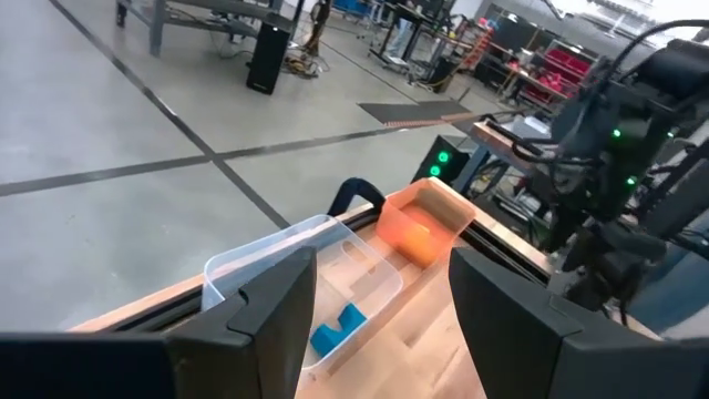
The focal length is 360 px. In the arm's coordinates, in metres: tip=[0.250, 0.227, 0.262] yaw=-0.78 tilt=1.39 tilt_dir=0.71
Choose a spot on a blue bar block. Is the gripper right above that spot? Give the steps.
Blue bar block: at (326, 338)
Spot straight below the gripper: below the picture
Offset right in the picture ≈ 0.051 m
Offset up in the picture ≈ 0.164 m
Picture right, in the arm's axes = (cos(yaw), sin(yaw)) = (cos(-0.78), sin(-0.78)) = (0.711, -0.703)
Picture up, in the arm's axes = (-sin(yaw), cos(yaw)) = (0.703, 0.711)
Move = offset right · picture right + offset up · picture up = 0.051 · (0.711, -0.703) + 0.164 · (0.703, 0.711) = (0.152, 0.081) m
Goal = tip + move = (0.250, 0.227) + (0.152, 0.081) = (0.402, 0.308) m
Length of the move = √(0.152² + 0.081²) = 0.172 m
Lined up (within 0.02 m)? 0.172 ≥ 0.02, so no
